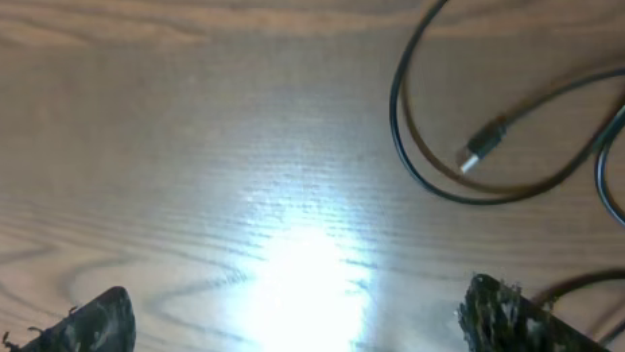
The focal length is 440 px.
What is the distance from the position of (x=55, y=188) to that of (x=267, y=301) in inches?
8.28

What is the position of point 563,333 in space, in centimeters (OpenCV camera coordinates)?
(3.9, 2.4, 7.0)

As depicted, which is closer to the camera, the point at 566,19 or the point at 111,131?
the point at 566,19

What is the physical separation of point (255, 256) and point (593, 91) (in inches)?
9.91

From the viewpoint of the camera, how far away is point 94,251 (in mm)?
379

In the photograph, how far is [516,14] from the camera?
0.262 metres

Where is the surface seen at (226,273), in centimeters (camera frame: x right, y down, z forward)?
(-7.0, 7.8, 35.3)

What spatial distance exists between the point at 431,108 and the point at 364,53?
0.056 metres

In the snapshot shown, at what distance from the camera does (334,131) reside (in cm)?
30.4

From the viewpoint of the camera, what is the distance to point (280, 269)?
0.341 meters

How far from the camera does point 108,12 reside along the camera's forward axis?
1.042 ft

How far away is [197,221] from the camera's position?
34.7 cm

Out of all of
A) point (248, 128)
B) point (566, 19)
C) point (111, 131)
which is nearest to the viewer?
point (566, 19)

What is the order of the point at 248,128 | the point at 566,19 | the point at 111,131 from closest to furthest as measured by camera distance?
the point at 566,19, the point at 248,128, the point at 111,131

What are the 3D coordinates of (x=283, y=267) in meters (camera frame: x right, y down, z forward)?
(-0.023, 0.071, 0.341)

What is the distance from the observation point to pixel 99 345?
7.9 cm

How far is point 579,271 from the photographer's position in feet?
0.959

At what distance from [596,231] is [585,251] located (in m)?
0.015

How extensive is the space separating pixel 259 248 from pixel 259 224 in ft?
0.066

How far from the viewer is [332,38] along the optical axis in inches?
11.34

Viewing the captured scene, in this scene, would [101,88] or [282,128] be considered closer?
[282,128]

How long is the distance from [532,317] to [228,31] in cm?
27.6

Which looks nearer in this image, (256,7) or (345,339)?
(256,7)
